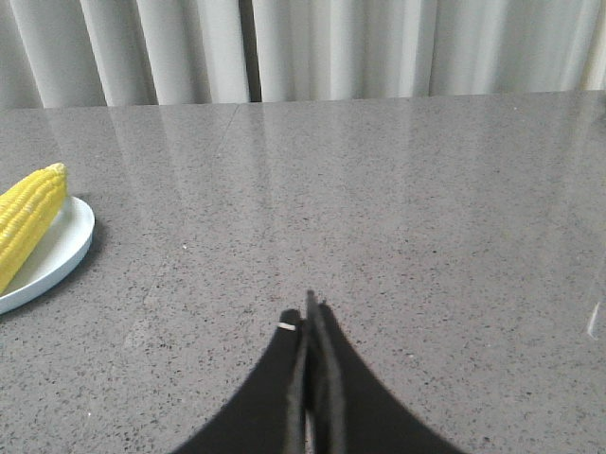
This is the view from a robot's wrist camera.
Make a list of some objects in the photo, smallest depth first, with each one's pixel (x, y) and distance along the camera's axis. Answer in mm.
yellow corn cob: [29, 207], 411 mm
white plate: [67, 239], 442 mm

